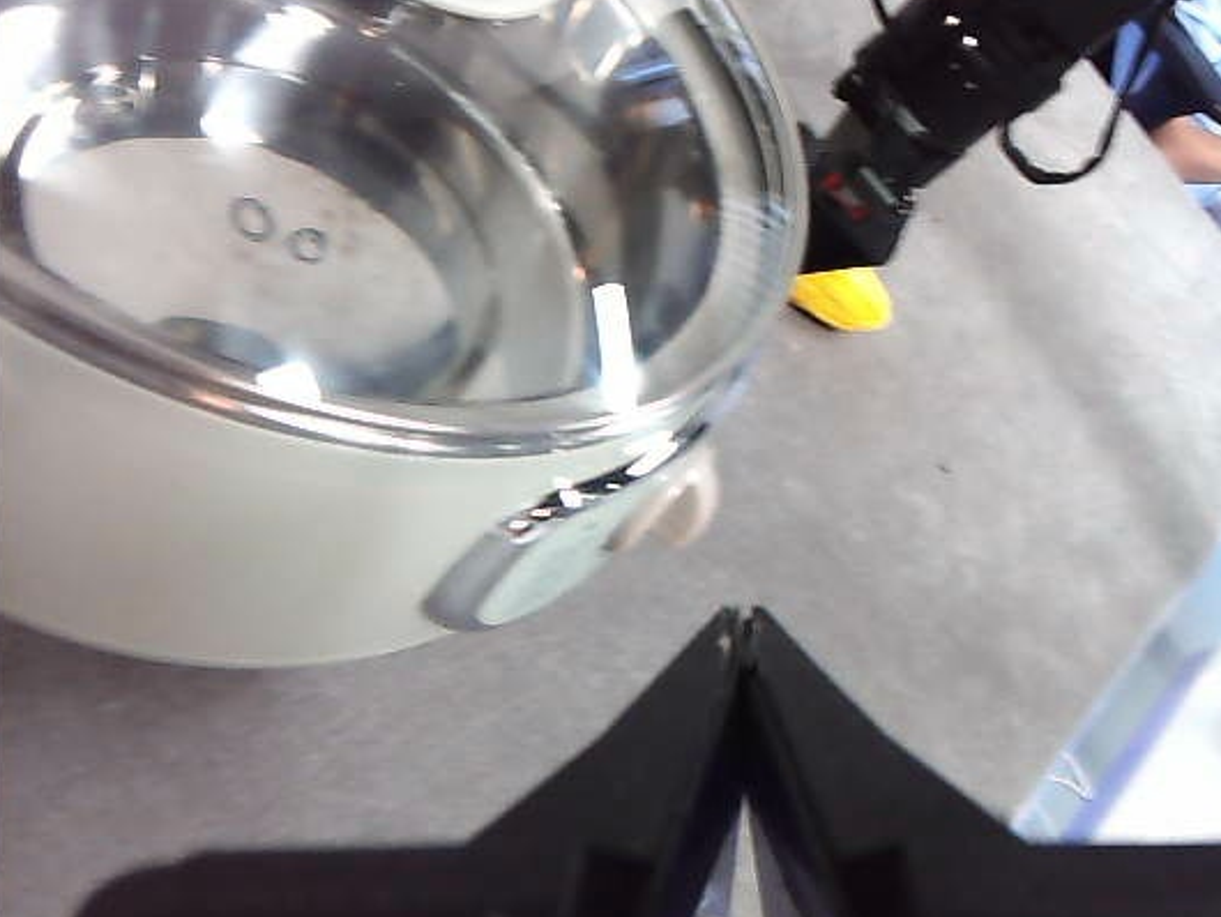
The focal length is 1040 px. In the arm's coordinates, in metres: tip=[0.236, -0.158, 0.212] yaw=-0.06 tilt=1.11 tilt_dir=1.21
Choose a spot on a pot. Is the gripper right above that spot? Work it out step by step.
Pot: pixel (243, 535)
Spot straight below the gripper: below the image
Error right in the image ≈ -0.054 m
Error up in the image ≈ 0.058 m
Image right, in the arm's axes = (cos(yaw), sin(yaw)) = (cos(-0.06), sin(-0.06)) = (0.998, -0.060)
Image up, in the arm's axes = (-sin(yaw), cos(yaw)) = (0.060, 0.998)
Move = error right × image right + error up × image up = -0.054 × (0.998, -0.060) + 0.058 × (0.060, 0.998) = (-0.050, 0.061) m
Goal = tip + move = (0.236, -0.158) + (-0.050, 0.061) = (0.186, -0.097) m
Length of the move = √((-0.050)² + 0.061²) = 0.079 m
Lined up (within 0.02 m)? 0.079 ≥ 0.02, so no
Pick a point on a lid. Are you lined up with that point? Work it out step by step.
Lid: pixel (404, 134)
Spot straight below the gripper: below the image
Error right in the image ≈ -0.046 m
Error up in the image ≈ 0.240 m
Image right, in the arm's axes = (cos(yaw), sin(yaw)) = (cos(-0.06), sin(-0.06)) = (0.998, -0.060)
Image up, in the arm's axes = (-sin(yaw), cos(yaw)) = (0.060, 0.998)
Move = error right × image right + error up × image up = -0.046 × (0.998, -0.060) + 0.240 × (0.060, 0.998) = (-0.032, 0.242) m
Goal = tip + move = (0.236, -0.158) + (-0.032, 0.242) = (0.204, 0.084) m
Length of the move = √((-0.032)² + 0.242²) = 0.244 m
Lined up (within 0.02 m)? 0.244 ≥ 0.02, so no
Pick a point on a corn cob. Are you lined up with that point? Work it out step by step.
Corn cob: pixel (839, 298)
Spot straight below the gripper: below the image
Error right in the image ≈ 0.156 m
Error up in the image ≈ 0.298 m
Image right, in the arm's axes = (cos(yaw), sin(yaw)) = (cos(-0.06), sin(-0.06)) = (0.998, -0.060)
Image up, in the arm's axes = (-sin(yaw), cos(yaw)) = (0.060, 0.998)
Move = error right × image right + error up × image up = 0.156 × (0.998, -0.060) + 0.298 × (0.060, 0.998) = (0.174, 0.288) m
Goal = tip + move = (0.236, -0.158) + (0.174, 0.288) = (0.410, 0.130) m
Length of the move = √(0.174² + 0.288²) = 0.336 m
Lined up (within 0.02 m)? 0.336 ≥ 0.02, so no
